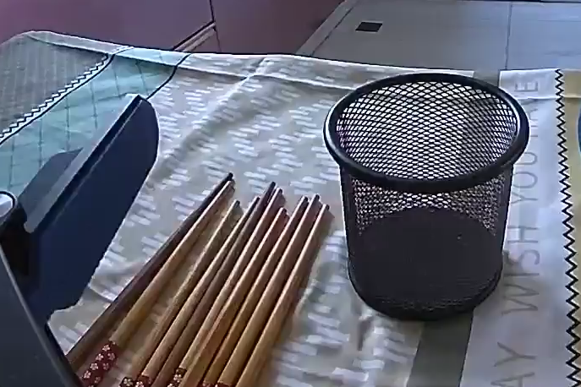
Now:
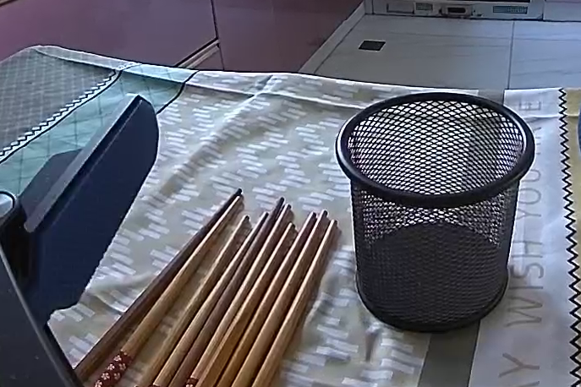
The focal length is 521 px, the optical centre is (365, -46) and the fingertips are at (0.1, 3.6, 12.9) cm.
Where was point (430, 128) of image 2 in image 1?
[422, 110]
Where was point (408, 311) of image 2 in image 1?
[401, 299]
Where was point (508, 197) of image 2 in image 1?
[502, 181]
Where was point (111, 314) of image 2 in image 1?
[100, 303]
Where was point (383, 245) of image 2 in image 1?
[374, 231]
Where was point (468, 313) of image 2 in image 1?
[461, 301]
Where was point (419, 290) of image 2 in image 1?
[411, 277]
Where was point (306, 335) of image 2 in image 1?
[297, 324]
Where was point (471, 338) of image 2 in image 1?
[464, 327]
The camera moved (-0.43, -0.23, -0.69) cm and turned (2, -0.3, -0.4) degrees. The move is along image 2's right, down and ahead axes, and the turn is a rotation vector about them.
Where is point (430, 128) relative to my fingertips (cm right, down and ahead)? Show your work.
Same point in image 1: (422, 110)
Lens distortion: small
With the camera's turn undone = (422, 110) rotated by (-2, 0.3, 0.4) degrees = (424, 131)
Parallax in x = 424 − 430 = -6 px, too small to triangulate
Depth by eye ≈ 25.2 cm
Right of the camera ≈ 3.3 cm
Down from the camera ≈ 8.8 cm
From the fingertips = (right, down, depth) − fingertips = (3.3, 8.8, 25.2) − (0.1, 3.6, 12.9) = (3.2, 5.2, 12.3) cm
Between the fingers? no
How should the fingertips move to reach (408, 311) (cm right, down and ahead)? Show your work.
Same point in image 1: (401, 299)
Lens distortion: too large to triangulate
Depth by eye ≈ 20.8 cm
Right of the camera ≈ 2.1 cm
Down from the camera ≈ 17.3 cm
From the fingertips = (right, down, depth) − fingertips = (2.1, 17.3, 20.8) − (0.1, 3.6, 12.9) = (2.0, 13.7, 7.9) cm
Between the fingers? no
